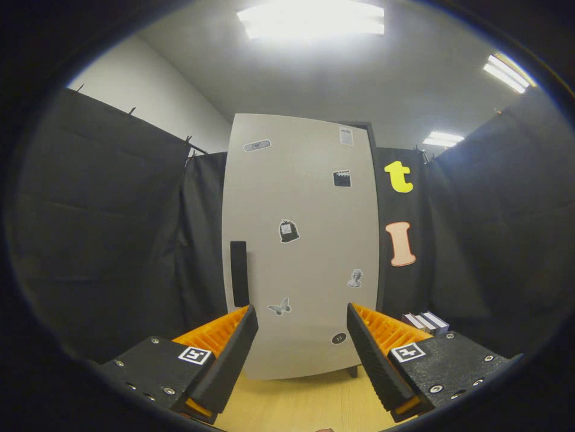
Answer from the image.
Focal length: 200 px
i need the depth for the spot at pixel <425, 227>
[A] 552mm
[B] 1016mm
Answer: [B]
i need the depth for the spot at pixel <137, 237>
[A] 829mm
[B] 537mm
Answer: [A]
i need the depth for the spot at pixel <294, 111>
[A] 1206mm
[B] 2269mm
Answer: [B]
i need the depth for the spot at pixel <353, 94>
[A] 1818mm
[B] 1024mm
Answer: [A]
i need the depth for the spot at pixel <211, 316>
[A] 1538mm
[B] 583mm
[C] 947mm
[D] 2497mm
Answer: [C]
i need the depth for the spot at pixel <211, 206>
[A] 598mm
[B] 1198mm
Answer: [B]
